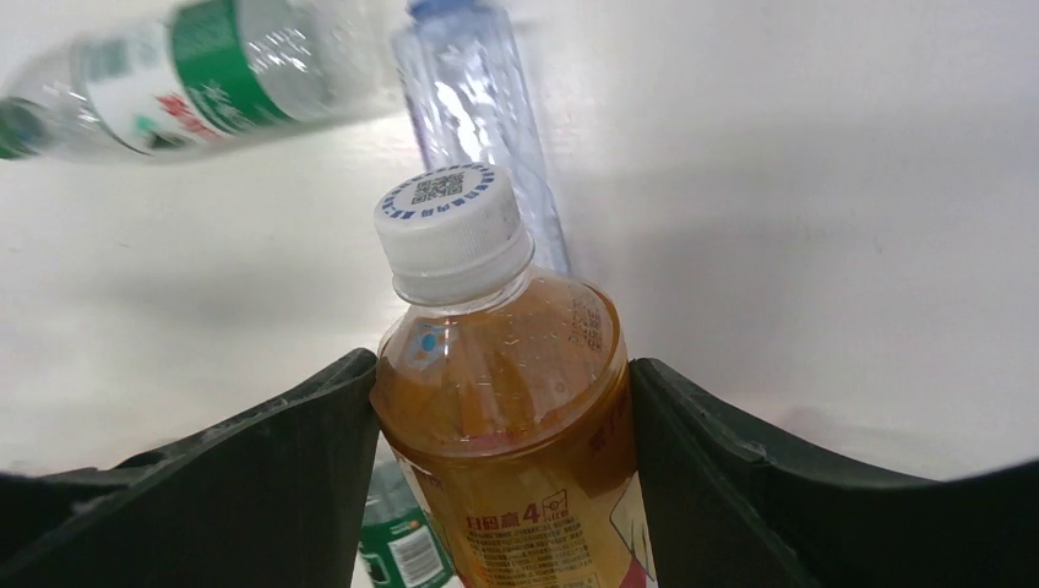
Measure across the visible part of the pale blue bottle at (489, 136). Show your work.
Real size ≈ 6.2 cm
Opposite edges: (422, 153), (535, 125)
Apparent size = √((535 − 422)² + (153 − 125)²) = 116 px
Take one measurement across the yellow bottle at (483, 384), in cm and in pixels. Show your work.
Real size ≈ 5.8 cm
Opposite edges: (371, 399), (626, 366)
Apparent size = √((626 − 371)² + (399 − 366)²) = 257 px
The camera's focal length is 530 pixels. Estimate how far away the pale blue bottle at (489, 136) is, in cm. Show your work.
Distance from the camera = focal length × real size ÷ apparent size = 530 × 6.2 ÷ 116 = 28.3 cm
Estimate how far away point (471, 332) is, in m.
0.11
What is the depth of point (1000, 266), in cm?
25.5
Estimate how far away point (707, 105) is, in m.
0.26
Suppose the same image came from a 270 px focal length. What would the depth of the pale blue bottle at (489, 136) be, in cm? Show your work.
Distance from the camera = focal length × real size ÷ apparent size = 270 × 6.2 ÷ 116 = 14.4 cm
